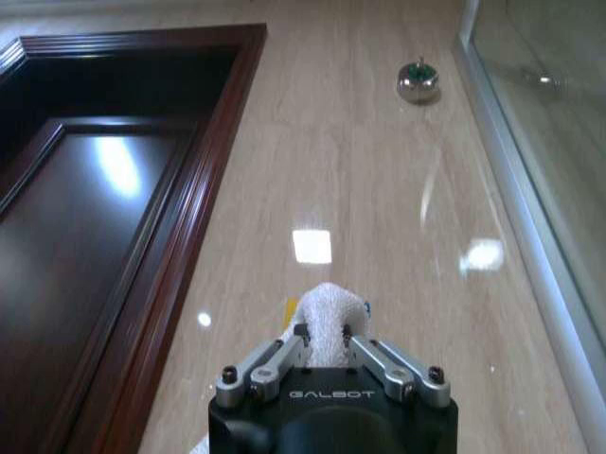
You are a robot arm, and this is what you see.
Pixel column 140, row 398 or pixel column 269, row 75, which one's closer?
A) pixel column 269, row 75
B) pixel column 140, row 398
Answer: B
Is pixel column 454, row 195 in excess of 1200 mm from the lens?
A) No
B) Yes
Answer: A
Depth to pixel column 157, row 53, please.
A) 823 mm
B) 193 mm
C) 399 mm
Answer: A
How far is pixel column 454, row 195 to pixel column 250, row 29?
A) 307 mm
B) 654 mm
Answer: B
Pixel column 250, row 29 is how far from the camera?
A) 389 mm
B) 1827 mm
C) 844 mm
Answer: C
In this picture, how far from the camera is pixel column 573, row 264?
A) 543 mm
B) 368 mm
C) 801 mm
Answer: B
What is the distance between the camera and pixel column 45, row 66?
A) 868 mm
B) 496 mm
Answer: A
